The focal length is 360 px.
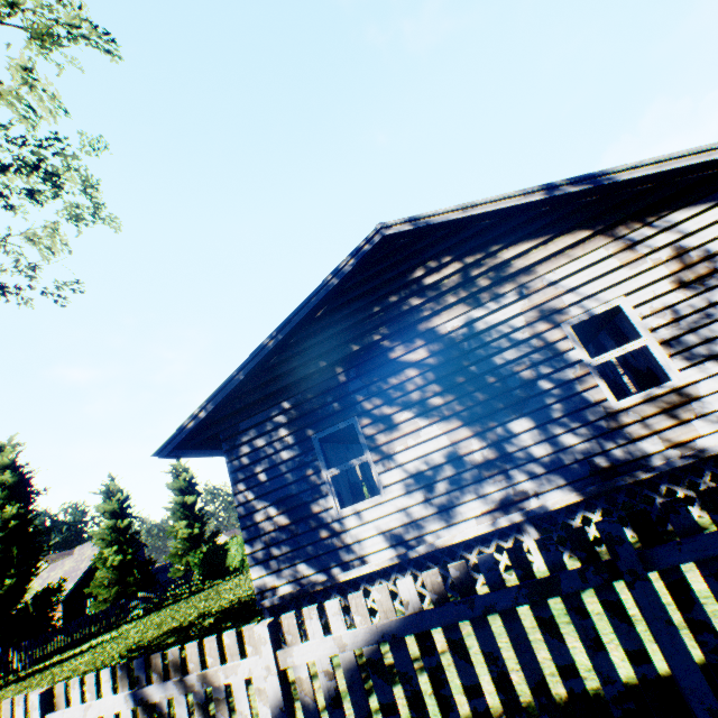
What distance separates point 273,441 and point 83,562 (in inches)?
1896

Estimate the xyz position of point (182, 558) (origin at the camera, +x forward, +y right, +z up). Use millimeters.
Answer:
(33094, -16288, -18357)

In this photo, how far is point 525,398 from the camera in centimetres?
605

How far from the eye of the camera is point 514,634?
2.19 meters

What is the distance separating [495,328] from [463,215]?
2151 millimetres

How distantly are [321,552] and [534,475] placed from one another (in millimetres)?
3999

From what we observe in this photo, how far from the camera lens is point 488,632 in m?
2.24

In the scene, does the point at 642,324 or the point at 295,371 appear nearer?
the point at 642,324

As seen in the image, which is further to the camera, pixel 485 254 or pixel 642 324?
pixel 485 254

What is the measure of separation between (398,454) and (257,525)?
3.24 meters

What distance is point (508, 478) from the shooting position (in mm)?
5871

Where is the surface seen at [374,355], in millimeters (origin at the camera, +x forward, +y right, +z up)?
(7156, 302, 78)

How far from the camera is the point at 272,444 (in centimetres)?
747

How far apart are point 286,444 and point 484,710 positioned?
5.67 meters

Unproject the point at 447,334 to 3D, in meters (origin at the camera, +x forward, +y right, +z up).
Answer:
(6.75, 1.66, 0.45)

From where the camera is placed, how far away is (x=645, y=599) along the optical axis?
1953 millimetres

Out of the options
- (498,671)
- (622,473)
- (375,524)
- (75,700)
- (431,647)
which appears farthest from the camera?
(375,524)

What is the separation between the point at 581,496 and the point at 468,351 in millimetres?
2828

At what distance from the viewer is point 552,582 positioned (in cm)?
215

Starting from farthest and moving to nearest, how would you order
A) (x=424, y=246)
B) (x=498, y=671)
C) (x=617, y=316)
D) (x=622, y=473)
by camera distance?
(x=617, y=316), (x=424, y=246), (x=622, y=473), (x=498, y=671)

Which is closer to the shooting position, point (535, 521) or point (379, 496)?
point (535, 521)

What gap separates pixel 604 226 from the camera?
6.26 m

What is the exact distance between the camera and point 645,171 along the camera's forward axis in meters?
5.74
